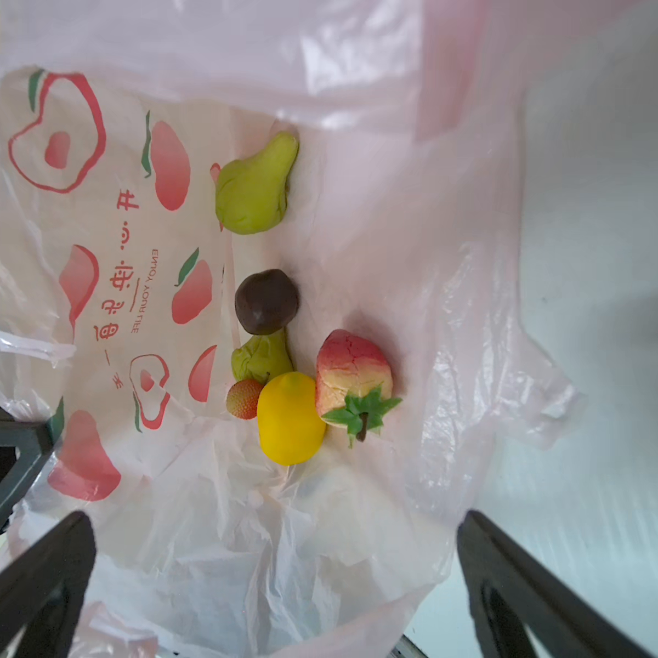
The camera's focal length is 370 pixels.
Would the lens need a longer focus distance for the strawberry at (x=352, y=370) than for the green pear?
(A) no
(B) yes
A
If you set aside whichever of the green pear and the strawberry at (x=352, y=370) is farther from the camera, is the green pear what remains?
(A) yes
(B) no
B
Seen from the wrist camera, should the robot steer its gripper left or right to retreat from the strawberry at (x=352, y=370)?
(A) left
(B) right
A
Which answer, right or left, is the true side of the gripper where the strawberry at (x=352, y=370) sits in the camera view?
(A) left
(B) right
B
